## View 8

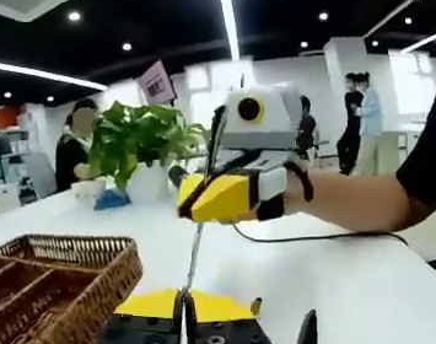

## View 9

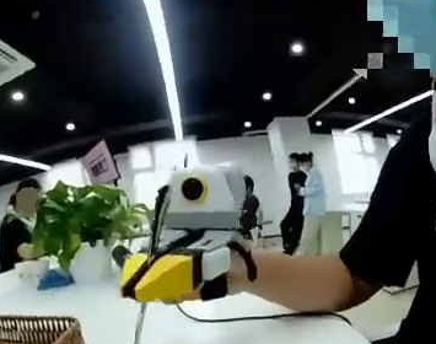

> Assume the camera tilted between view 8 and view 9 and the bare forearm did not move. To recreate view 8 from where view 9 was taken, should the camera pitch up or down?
down
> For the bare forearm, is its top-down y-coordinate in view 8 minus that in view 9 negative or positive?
negative
